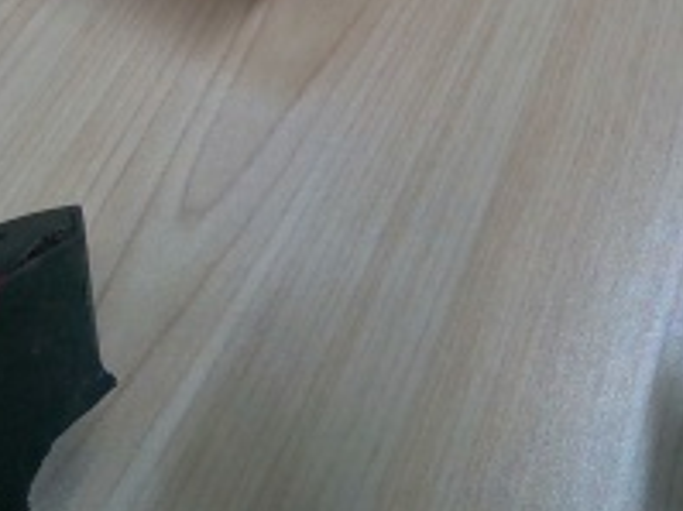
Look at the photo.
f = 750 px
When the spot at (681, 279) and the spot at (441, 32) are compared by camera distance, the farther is the spot at (441, 32).
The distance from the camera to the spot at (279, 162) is thirteen centimetres.
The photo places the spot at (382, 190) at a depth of twelve centimetres.
